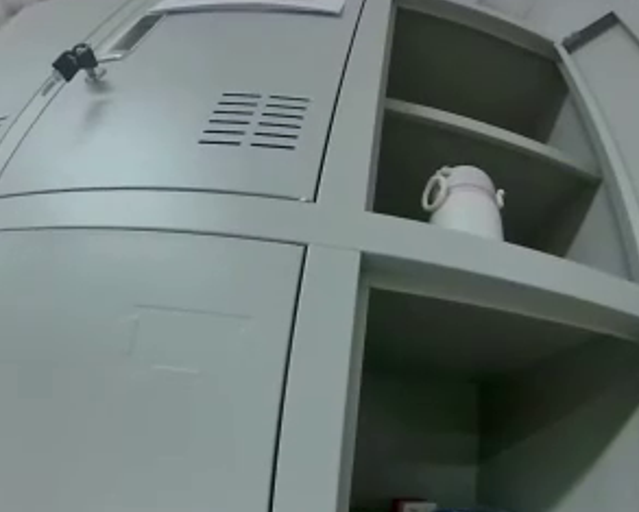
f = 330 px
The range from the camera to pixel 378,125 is 26.1 cm.
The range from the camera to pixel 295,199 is 20.8 cm.
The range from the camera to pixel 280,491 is 12.1 cm.
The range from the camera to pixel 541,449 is 31.2 cm.
